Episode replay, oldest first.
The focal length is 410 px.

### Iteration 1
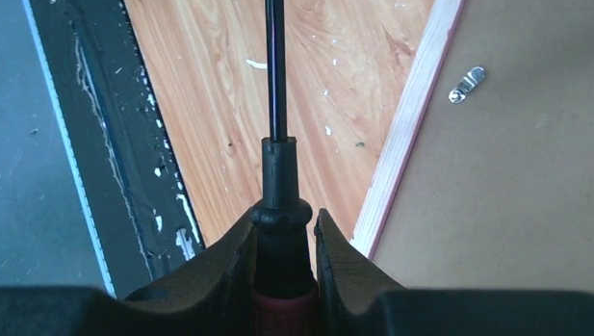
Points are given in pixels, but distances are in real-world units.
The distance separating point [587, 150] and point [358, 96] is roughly 13 cm.
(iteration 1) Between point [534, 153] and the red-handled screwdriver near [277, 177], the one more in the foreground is the red-handled screwdriver near [277, 177].

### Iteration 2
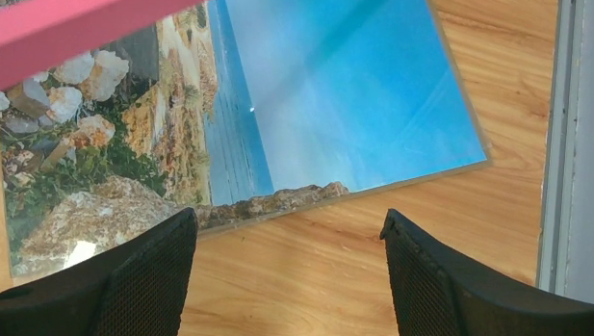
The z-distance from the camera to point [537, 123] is 40 cm.
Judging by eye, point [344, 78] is 38 cm from the camera.
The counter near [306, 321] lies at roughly 32 cm from the camera.
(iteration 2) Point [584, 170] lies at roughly 42 cm from the camera.
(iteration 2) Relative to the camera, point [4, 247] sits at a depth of 31 cm.
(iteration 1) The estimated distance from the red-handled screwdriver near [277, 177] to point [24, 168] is 46 cm.
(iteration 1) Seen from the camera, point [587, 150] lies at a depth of 20 cm.
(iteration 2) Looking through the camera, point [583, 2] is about 48 cm away.
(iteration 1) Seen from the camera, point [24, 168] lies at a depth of 46 cm.
